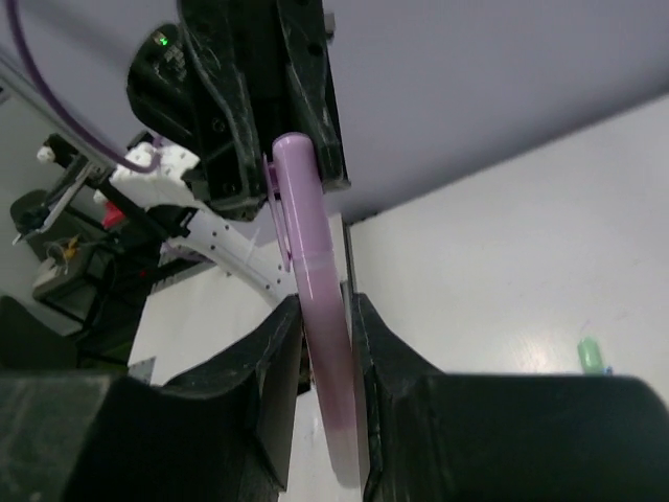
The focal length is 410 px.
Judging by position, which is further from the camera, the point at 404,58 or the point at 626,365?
the point at 404,58

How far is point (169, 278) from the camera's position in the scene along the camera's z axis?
3.677 ft

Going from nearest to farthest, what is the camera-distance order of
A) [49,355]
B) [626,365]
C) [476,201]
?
[626,365]
[476,201]
[49,355]

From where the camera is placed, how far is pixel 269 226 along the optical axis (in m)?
0.961

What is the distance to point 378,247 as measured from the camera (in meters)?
0.837

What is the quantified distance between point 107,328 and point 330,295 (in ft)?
9.163

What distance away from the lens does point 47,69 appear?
0.645m

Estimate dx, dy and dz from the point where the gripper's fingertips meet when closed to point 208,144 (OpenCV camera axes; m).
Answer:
(-0.059, -0.068, 0.046)

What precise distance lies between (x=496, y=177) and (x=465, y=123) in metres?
0.120

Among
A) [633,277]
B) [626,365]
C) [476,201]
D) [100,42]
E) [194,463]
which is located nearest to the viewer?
[194,463]

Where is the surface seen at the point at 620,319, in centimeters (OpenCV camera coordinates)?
(37.4, 9.7, 54.9)

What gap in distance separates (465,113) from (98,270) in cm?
253.5

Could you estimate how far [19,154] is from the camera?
2.249m

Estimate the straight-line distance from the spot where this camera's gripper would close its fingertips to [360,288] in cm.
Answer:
65.0

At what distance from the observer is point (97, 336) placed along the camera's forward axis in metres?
2.474

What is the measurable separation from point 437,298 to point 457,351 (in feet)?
0.341

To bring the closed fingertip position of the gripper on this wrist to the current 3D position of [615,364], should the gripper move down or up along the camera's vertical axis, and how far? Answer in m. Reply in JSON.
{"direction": "down", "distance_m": 0.130}

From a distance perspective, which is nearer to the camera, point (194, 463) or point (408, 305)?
point (194, 463)

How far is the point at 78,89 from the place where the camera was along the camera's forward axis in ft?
2.200

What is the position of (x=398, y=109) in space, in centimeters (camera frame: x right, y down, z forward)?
(10.3, -25.9, 76.5)

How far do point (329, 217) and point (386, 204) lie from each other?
0.432ft

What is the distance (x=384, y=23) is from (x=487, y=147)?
1.096 ft

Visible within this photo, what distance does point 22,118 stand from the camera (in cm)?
211.3

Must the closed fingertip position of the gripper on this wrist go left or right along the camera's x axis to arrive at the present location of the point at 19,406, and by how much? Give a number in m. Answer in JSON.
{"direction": "left", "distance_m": 0.020}

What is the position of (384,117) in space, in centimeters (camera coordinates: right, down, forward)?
(7.6, -24.6, 77.4)

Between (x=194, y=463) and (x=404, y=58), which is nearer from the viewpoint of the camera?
(x=194, y=463)

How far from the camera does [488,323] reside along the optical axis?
632mm
